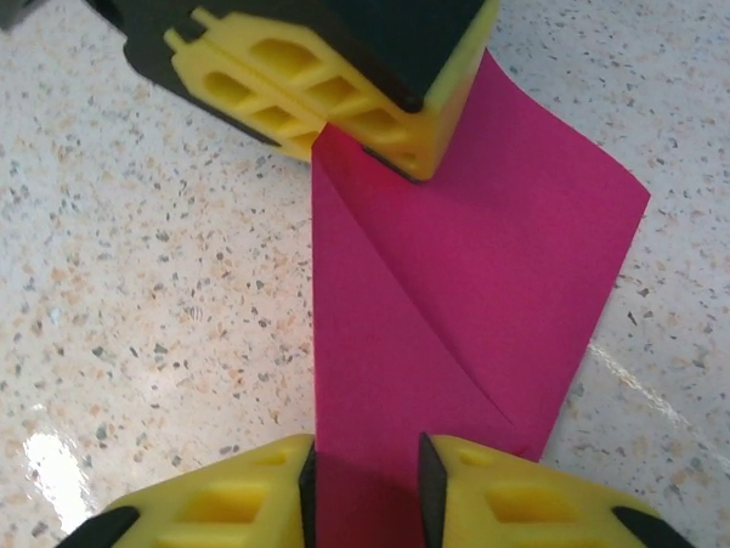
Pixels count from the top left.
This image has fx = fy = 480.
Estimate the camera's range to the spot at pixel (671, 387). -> 0.130 m
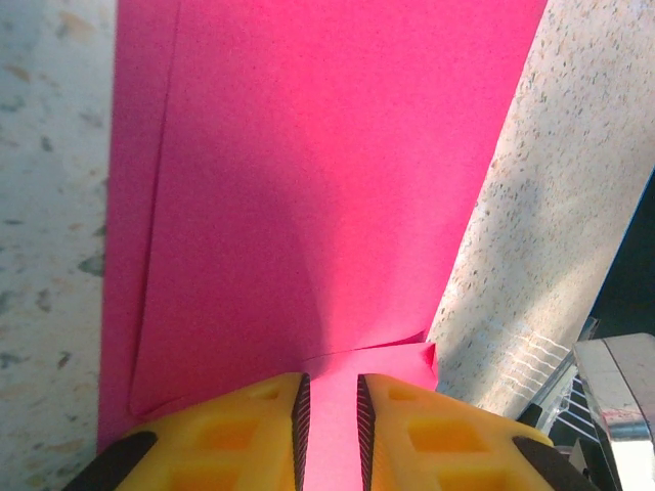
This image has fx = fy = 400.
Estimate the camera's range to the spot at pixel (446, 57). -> 0.086 m
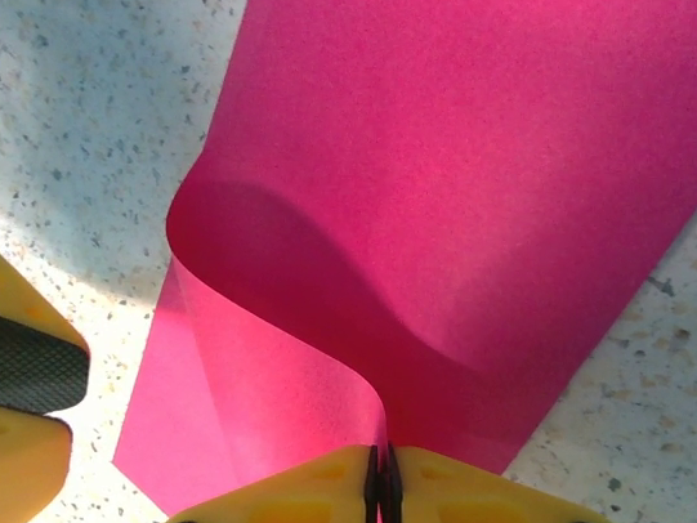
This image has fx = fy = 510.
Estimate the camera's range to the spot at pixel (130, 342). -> 0.149 m
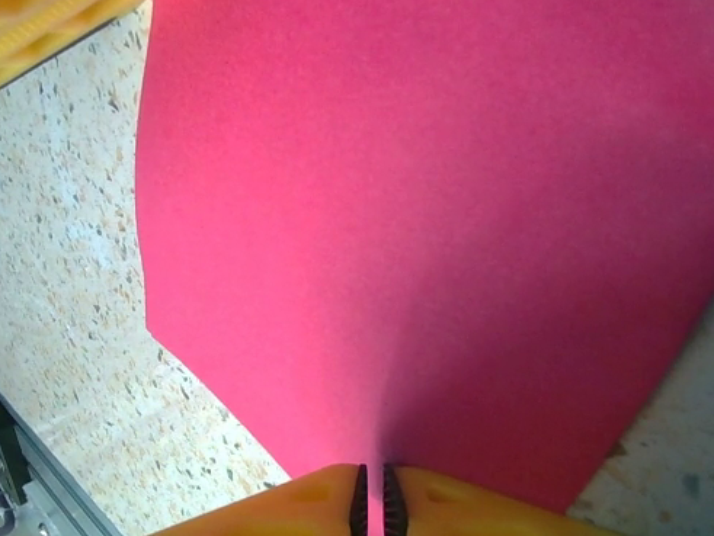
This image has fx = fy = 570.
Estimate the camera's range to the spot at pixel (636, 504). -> 0.062 m
